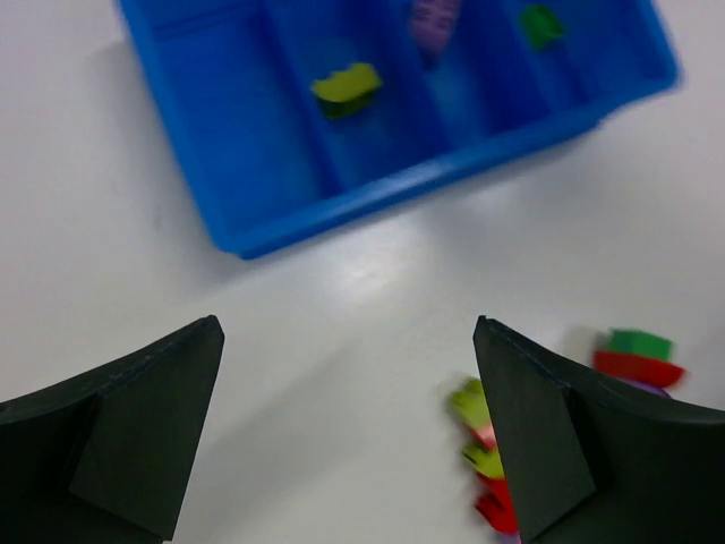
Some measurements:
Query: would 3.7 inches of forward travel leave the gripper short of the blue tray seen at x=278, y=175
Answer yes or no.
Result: Yes.
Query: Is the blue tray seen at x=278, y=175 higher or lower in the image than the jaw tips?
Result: In the image, the blue tray seen at x=278, y=175 appears higher than the jaw tips.
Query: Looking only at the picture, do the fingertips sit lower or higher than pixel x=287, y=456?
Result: In the picture, the fingertips appear higher than pixel x=287, y=456.
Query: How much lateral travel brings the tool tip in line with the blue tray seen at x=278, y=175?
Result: About 6.1 centimeters left, I think.
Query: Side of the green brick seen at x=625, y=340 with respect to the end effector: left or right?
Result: Pretty sure it's right.
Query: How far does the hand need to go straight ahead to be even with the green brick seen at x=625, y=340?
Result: That'd be 9.6 centimeters.
